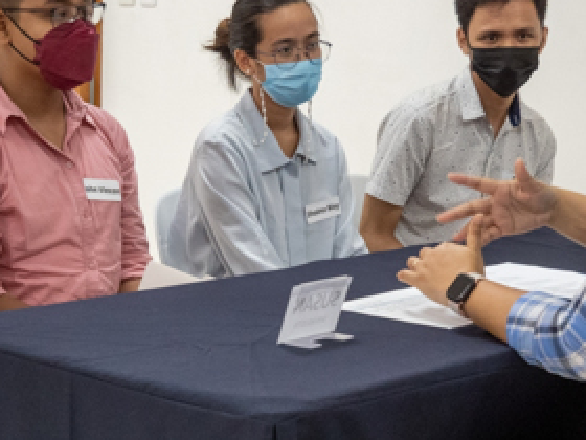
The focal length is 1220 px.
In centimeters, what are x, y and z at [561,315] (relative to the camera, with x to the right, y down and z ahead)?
(32, 11, 147)

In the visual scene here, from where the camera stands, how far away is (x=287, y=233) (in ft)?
8.63

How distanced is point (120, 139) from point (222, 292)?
803mm

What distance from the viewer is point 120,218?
8.24 feet

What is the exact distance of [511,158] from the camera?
9.23 feet

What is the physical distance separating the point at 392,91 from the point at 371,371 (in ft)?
9.45

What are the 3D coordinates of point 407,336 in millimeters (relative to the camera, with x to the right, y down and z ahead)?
(151, 154, 1611)

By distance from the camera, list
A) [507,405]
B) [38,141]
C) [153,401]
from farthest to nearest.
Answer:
1. [38,141]
2. [507,405]
3. [153,401]

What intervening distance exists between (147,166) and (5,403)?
3.54m

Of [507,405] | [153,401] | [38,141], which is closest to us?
[153,401]

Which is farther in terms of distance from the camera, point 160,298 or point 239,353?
point 160,298

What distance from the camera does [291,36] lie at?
2.51 m

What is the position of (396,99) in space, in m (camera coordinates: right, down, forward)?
(0.35, -0.40, 4.21)

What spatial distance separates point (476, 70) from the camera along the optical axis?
274 cm

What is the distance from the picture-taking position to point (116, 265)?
8.07ft

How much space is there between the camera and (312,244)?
2.69 metres

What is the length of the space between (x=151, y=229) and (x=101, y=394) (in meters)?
3.69

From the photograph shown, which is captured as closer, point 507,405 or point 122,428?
point 122,428

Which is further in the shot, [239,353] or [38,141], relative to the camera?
[38,141]

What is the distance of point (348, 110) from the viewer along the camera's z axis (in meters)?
4.32

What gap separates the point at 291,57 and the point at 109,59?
8.48ft

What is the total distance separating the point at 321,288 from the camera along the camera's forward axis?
1.52 metres

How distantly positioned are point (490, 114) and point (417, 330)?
1248mm
